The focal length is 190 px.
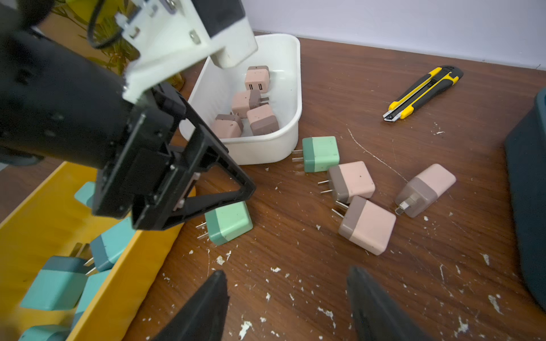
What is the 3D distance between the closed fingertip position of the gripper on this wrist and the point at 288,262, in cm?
13.0

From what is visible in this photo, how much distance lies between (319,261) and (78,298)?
0.274 metres

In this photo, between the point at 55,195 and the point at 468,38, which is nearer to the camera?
the point at 55,195

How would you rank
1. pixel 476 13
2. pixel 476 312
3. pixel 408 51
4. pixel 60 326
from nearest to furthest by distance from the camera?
pixel 476 312, pixel 60 326, pixel 476 13, pixel 408 51

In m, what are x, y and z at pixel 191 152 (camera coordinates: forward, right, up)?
(0.124, -0.058, 0.011)

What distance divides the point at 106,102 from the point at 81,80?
13mm

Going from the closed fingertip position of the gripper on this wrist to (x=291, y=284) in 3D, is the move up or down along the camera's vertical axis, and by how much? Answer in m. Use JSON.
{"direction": "down", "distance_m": 0.062}

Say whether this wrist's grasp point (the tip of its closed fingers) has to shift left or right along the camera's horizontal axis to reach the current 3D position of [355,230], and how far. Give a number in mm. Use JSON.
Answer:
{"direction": "right", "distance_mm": 77}

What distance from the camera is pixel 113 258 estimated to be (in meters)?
0.208

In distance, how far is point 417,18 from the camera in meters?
0.372

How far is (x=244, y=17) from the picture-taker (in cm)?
12.9

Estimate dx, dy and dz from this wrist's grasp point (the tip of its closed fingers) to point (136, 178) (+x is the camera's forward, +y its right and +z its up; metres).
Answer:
(0.015, -0.084, 0.047)

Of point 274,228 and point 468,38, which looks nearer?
point 274,228

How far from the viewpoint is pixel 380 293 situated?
73mm

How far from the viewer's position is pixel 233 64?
139 millimetres

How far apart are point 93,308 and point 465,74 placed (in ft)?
2.002

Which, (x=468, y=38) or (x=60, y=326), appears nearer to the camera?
(x=60, y=326)

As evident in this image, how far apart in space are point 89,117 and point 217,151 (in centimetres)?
6.8

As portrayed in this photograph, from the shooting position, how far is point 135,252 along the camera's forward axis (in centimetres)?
18.1

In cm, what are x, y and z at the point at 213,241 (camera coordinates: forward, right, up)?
(22.3, -7.9, -7.7)

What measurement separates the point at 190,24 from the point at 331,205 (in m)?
0.219

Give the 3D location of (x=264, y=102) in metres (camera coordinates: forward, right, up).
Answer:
(0.357, -0.032, 0.120)

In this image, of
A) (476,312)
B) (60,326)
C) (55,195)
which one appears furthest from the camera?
(55,195)

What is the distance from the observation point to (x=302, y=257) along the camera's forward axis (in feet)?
0.717

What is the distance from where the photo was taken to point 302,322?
185mm

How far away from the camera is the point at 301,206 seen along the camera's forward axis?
0.254m

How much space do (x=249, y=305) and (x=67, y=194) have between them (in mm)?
269
